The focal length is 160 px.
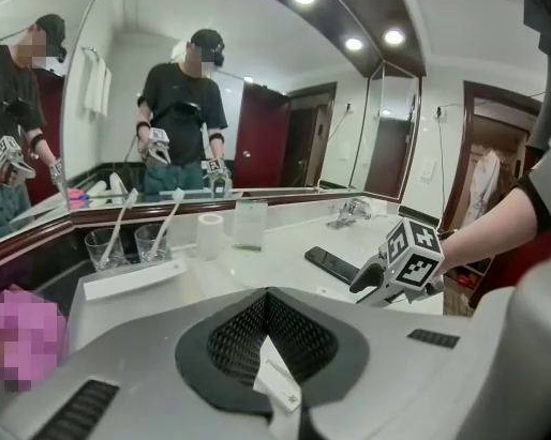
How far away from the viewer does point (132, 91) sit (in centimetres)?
85.7

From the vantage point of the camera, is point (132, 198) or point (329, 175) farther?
point (329, 175)

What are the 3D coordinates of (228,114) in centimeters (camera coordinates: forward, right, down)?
(161.1, -53.5, -124.0)

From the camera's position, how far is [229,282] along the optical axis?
0.347 m

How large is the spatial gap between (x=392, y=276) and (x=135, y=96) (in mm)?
1975

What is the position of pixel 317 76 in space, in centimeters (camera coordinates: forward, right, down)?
(143.6, 52.0, -163.8)

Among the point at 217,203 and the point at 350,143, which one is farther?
the point at 350,143

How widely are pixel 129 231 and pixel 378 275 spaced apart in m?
0.566

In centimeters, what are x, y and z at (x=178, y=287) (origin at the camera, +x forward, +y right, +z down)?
(28.9, -19.5, 14.2)

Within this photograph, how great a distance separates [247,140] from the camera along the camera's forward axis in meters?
1.773

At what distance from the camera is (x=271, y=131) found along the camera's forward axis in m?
1.916

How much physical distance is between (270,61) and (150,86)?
4.664ft

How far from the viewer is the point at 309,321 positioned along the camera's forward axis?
0.073 m

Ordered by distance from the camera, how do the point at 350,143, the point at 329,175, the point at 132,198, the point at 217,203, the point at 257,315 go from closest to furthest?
the point at 257,315, the point at 132,198, the point at 217,203, the point at 350,143, the point at 329,175

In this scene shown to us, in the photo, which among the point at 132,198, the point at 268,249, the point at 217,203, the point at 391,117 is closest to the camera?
the point at 132,198

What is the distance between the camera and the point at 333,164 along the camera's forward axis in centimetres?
155.6

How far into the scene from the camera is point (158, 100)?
0.584 meters

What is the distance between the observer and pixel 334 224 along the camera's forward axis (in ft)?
2.588

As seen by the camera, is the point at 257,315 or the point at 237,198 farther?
the point at 237,198

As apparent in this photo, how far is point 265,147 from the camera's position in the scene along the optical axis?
1953 millimetres

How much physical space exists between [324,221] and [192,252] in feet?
2.044

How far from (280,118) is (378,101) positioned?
1.236 meters

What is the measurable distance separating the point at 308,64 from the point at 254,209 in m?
1.884
